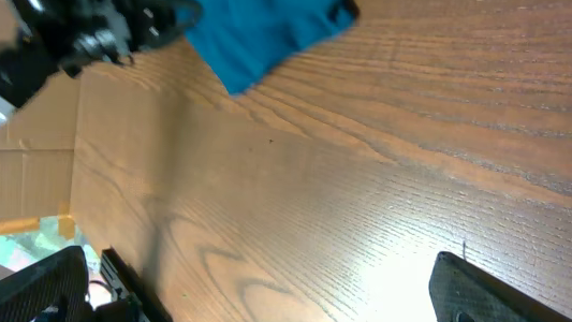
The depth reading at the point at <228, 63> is 442 millimetres.
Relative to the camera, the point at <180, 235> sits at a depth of 576 millimetres.
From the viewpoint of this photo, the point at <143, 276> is 673 millimetres away.
